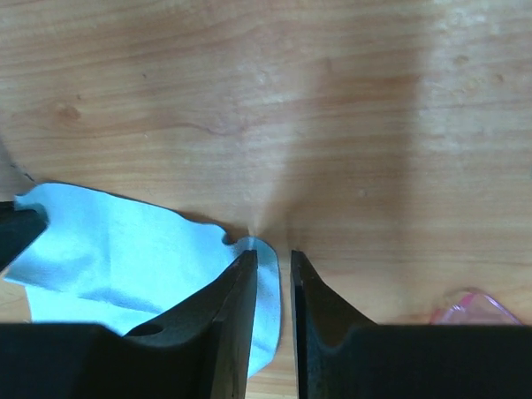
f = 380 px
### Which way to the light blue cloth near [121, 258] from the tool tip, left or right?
left

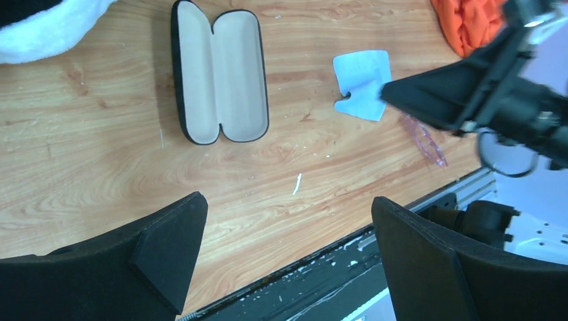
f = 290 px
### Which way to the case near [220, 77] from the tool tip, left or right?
left

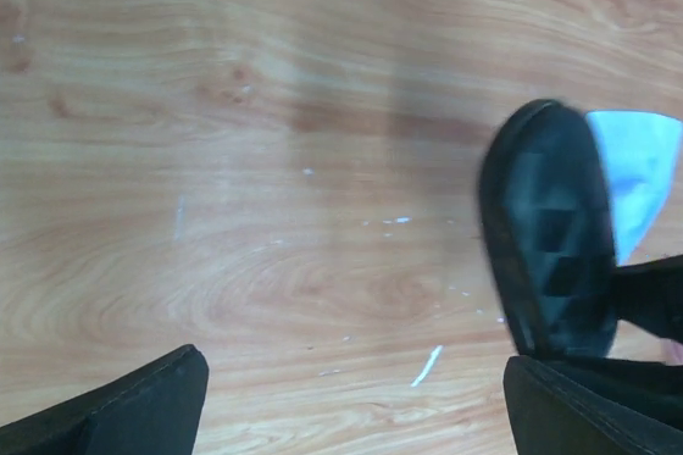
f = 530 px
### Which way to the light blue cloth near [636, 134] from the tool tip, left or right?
right

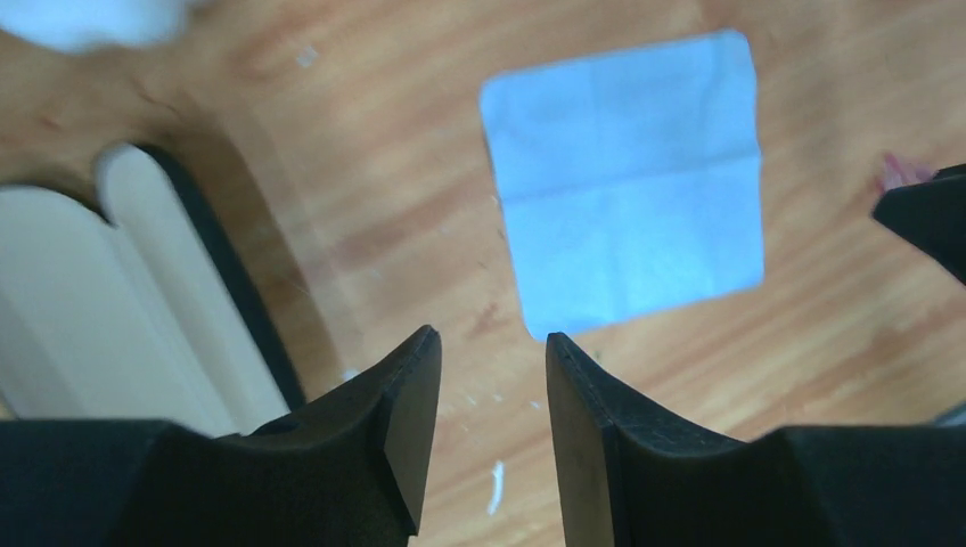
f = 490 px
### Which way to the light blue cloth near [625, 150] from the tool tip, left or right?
right

